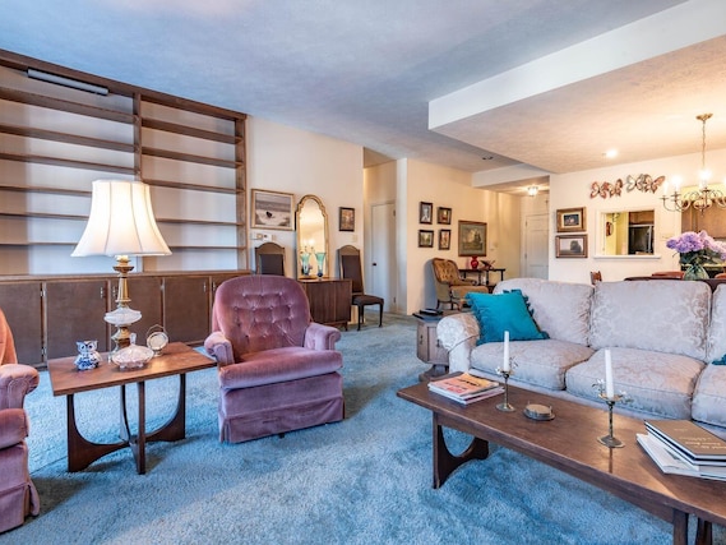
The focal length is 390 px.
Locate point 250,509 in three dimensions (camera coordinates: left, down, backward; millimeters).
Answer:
(460, 973, -1615)

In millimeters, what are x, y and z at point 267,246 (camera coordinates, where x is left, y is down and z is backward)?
(1241, -333, -5108)

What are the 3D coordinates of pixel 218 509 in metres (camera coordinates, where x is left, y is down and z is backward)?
(0.59, 0.97, -1.62)

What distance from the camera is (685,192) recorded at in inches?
215

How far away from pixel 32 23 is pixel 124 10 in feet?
2.63

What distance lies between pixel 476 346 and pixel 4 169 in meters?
4.49

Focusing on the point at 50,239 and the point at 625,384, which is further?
the point at 50,239

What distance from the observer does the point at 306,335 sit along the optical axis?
2.75 meters

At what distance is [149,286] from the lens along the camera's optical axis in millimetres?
4081

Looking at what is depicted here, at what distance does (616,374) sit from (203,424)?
93.9 inches

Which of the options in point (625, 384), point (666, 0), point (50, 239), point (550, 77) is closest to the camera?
point (625, 384)

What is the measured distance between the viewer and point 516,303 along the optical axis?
9.34 feet

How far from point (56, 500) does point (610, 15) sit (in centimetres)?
420

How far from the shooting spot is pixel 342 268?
230 inches

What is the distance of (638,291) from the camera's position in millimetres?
2587

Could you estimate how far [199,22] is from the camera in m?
2.91

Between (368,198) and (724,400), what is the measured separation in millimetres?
6485

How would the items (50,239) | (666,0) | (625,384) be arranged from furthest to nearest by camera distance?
(50,239)
(666,0)
(625,384)

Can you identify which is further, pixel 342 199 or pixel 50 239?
pixel 342 199

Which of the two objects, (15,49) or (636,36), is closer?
(636,36)

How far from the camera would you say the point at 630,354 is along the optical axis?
7.59 feet

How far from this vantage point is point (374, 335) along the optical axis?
203 inches

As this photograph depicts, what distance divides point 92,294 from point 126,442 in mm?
2298
